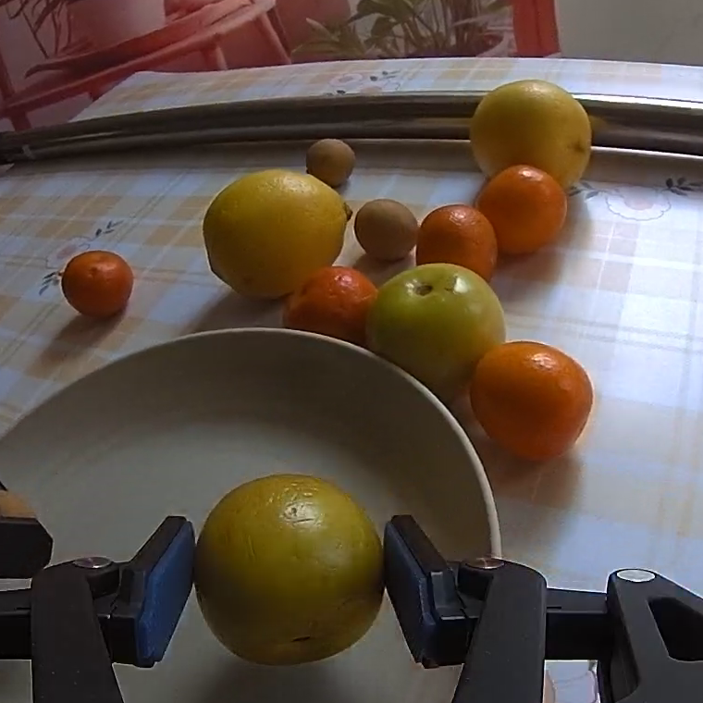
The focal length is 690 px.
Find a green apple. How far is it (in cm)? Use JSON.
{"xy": [437, 318], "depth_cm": 21.7}
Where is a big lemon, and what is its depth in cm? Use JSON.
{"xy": [272, 226], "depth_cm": 27.8}
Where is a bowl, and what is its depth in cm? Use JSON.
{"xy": [169, 426], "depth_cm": 26.0}
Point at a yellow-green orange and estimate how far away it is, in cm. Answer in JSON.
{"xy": [287, 569], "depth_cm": 12.6}
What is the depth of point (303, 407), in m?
0.24
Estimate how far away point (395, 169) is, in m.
0.36
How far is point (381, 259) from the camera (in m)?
0.31
